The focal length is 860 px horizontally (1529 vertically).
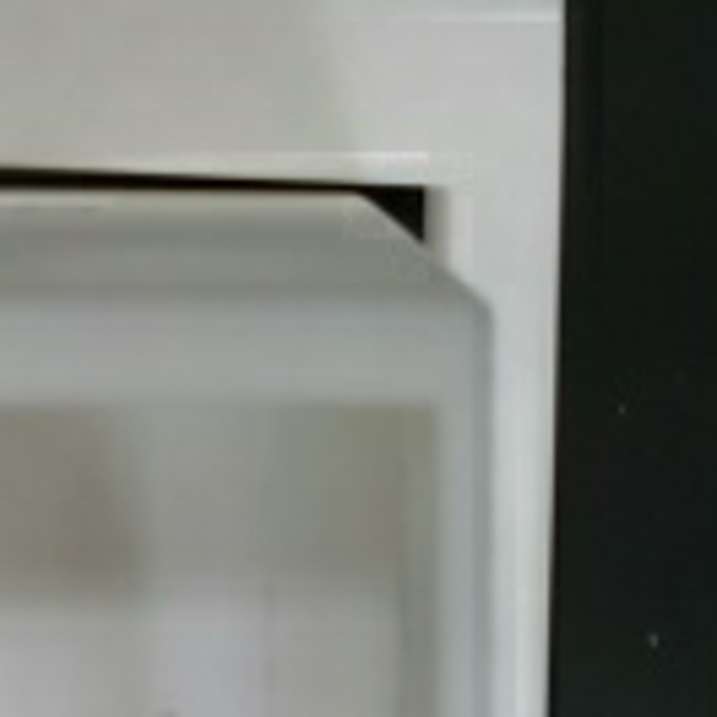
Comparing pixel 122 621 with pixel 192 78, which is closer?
pixel 192 78

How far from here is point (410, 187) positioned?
154 mm

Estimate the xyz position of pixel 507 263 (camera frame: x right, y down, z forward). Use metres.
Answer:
(0.027, -0.010, 0.155)

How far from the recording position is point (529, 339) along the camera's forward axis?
156 millimetres

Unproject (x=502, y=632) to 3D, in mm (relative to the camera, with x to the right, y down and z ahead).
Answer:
(27, 29, 160)

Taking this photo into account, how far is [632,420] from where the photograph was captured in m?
0.188

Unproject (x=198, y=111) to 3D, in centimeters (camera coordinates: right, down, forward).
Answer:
(-2.8, -2.4, 14.8)

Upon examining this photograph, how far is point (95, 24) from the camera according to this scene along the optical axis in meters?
0.146

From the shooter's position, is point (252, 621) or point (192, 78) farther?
point (252, 621)

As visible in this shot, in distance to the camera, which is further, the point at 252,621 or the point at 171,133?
the point at 252,621

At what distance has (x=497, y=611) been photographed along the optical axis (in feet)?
0.523

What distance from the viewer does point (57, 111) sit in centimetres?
14.7

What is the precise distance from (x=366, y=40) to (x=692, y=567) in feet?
0.334

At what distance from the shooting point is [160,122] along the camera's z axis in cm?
14.8

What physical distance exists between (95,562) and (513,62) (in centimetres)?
9.7

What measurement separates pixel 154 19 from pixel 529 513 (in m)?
0.083

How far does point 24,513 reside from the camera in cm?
17.0

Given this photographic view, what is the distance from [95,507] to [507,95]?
0.300 feet

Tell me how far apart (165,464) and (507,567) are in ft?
0.221

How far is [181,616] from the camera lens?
172 mm
